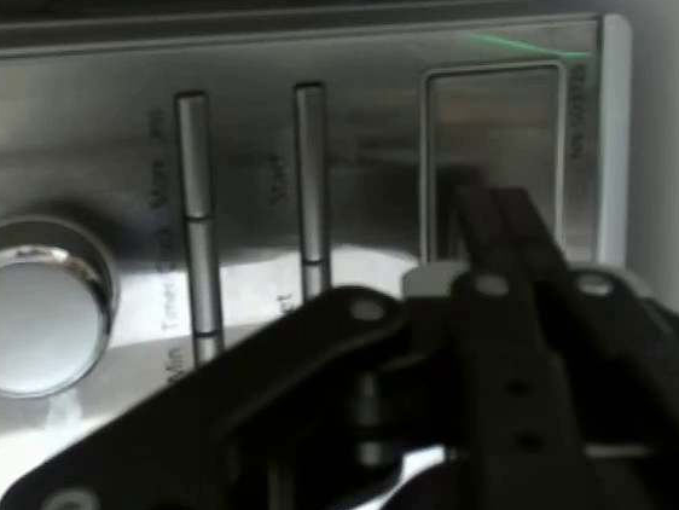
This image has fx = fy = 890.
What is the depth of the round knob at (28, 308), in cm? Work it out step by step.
True size ≈ 2.9 cm
Opposite edges: (28, 216), (28, 395)
Size in the image = 395 − 216 = 179 px
Distance from the camera = focal length × true size ÷ size in the image = 890 × 2.9 ÷ 179 = 14.4 cm
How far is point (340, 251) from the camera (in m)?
0.171
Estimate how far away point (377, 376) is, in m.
0.118
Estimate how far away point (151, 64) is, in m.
0.151
